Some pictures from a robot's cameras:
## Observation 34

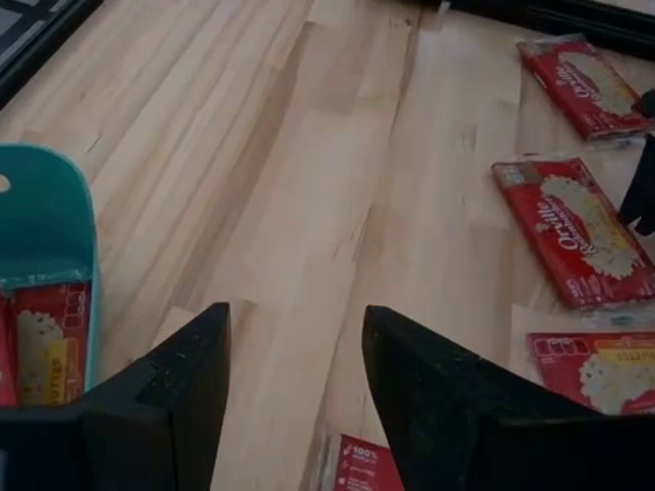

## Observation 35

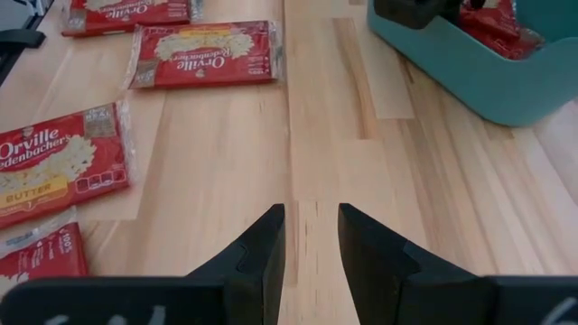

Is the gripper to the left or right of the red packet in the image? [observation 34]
left
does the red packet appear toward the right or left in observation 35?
left
